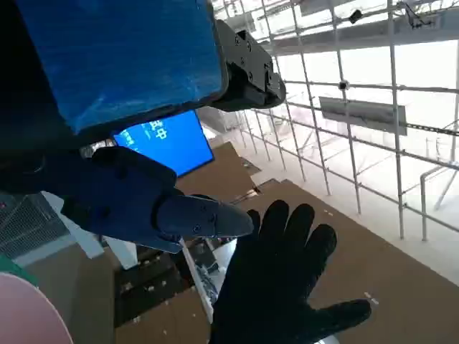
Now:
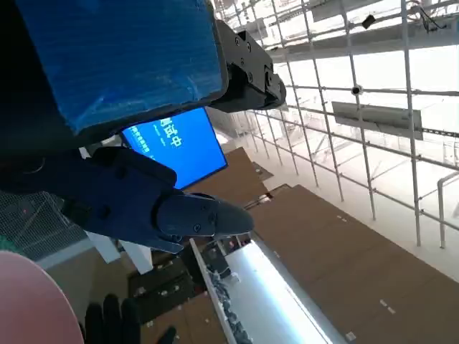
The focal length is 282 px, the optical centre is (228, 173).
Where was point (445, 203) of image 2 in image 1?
[427, 197]
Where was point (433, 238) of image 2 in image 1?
[415, 231]
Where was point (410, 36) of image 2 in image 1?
[396, 32]
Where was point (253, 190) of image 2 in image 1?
[241, 184]
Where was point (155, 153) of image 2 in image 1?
[140, 146]
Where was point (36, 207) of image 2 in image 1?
[18, 201]
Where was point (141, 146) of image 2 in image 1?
[125, 138]
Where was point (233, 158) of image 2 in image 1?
[221, 153]
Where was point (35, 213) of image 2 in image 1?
[13, 208]
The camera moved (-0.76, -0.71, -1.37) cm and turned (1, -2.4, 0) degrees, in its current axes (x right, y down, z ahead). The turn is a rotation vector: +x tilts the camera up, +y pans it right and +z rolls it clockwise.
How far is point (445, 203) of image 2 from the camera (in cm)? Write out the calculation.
Match in image 1: (427, 197)
Lens distortion: small
Corrected for the turn = (427, 197) rotated by (-1, 2.4, 0) degrees = (446, 203)
Shift in x = 446 - 445 = 1 px, too small to triangulate
Depth ≈ 277.0 cm
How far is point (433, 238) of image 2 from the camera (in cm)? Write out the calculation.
Match in image 1: (415, 231)
Lens distortion: small
Corrected for the turn = (415, 231) rotated by (-1, 2.4, 0) degrees = (433, 238)
Shift in x = 433 - 433 = 0 px, too small to triangulate
Depth ≈ 283.8 cm
